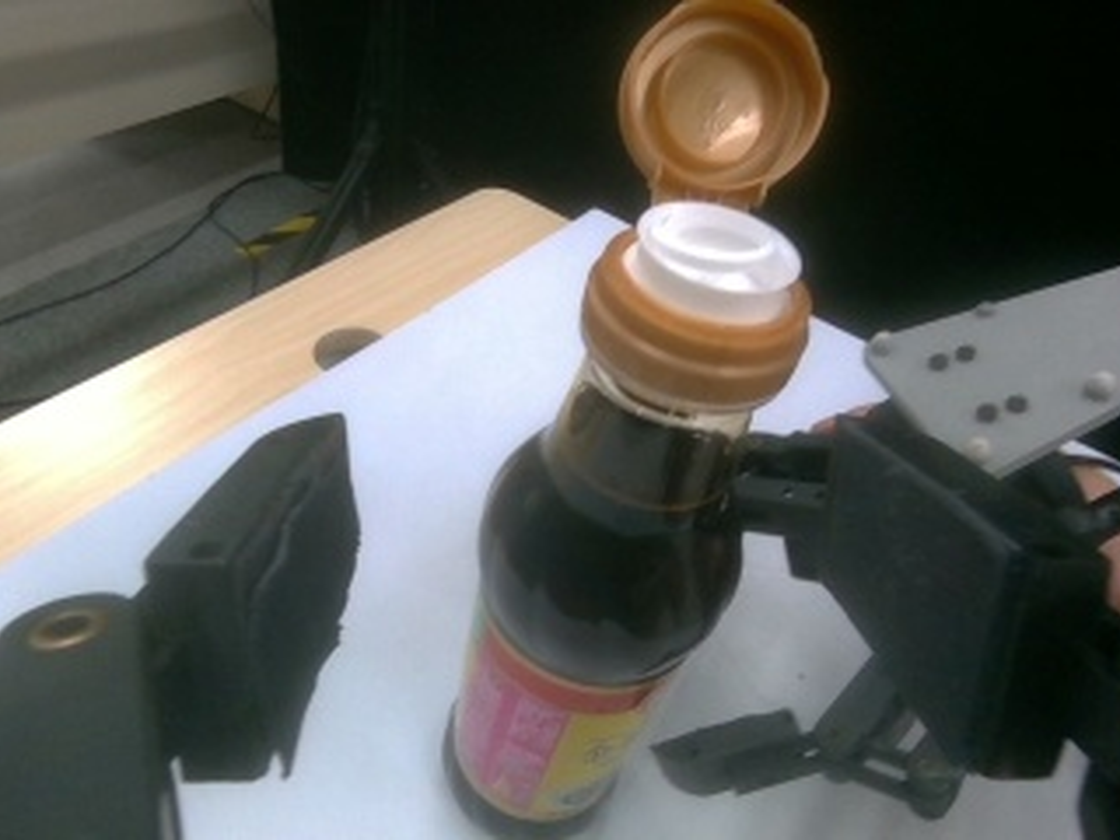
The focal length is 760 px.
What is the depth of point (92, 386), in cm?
43.1
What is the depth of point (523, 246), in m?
0.604
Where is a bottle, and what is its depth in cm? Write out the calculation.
Location: (610, 547)
Edges: (491, 487), (740, 558)
Span in pixels = sqrt((740 - 491)^2 + (558 - 487)^2) = 259 px
Actual span: about 6.0 cm
Distance = focal length * actual span / span in pixels = 760 * 6.0 / 259 = 17.6 cm
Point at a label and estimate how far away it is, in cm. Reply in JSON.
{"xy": [547, 729], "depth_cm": 20.4}
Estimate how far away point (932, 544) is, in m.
0.077
